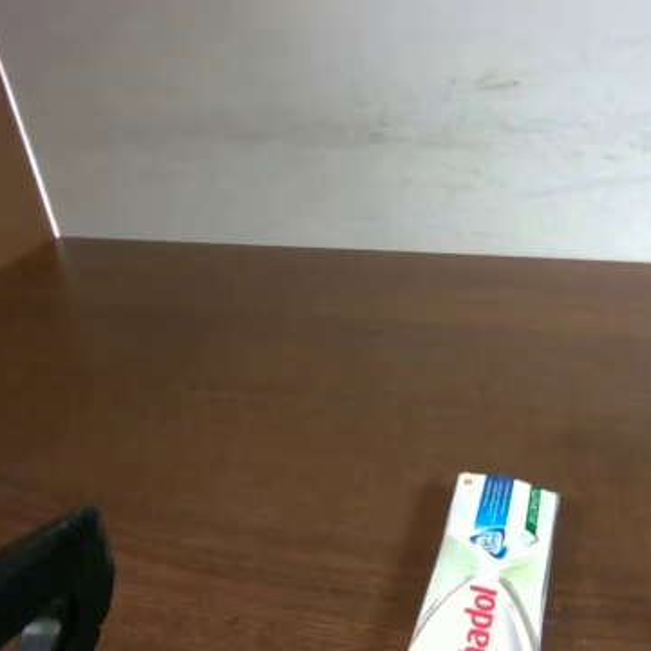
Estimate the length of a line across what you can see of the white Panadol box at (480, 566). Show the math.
True size ≈ 4.8 cm
Edges: (438, 561), (547, 574)
Apparent size = √((547 - 438)² + (574 - 561)²) = 110 px
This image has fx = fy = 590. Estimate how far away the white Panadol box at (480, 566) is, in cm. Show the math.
Depth = focal length · true size / apparent size = 590 · 4.8 / 110 = 25.7 cm
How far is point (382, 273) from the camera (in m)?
0.60
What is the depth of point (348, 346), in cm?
47.5
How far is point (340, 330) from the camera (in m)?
0.50
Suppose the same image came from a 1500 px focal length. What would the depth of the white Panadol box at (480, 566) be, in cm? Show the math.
Depth = focal length · true size / apparent size = 1500 · 4.8 / 110 = 65.5 cm
